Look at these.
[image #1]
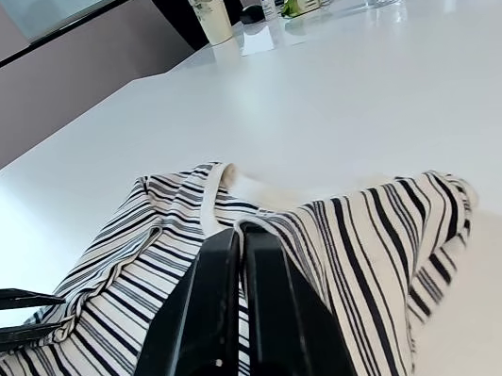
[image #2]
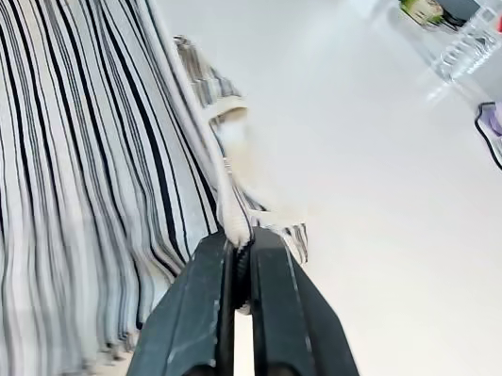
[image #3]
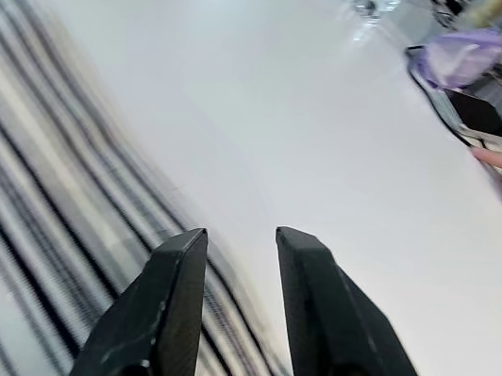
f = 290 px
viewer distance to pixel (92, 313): 0.100 m
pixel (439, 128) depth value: 0.383 m
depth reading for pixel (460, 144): 0.385 m
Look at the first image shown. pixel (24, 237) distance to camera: 0.368 m
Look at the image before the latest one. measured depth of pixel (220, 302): 0.059 m
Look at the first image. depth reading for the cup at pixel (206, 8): 0.758 m
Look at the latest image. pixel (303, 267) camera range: 0.068 m
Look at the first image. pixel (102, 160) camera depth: 0.475 m
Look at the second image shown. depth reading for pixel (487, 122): 0.536 m
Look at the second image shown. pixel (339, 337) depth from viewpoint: 0.055 m
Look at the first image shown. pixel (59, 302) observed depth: 0.222 m
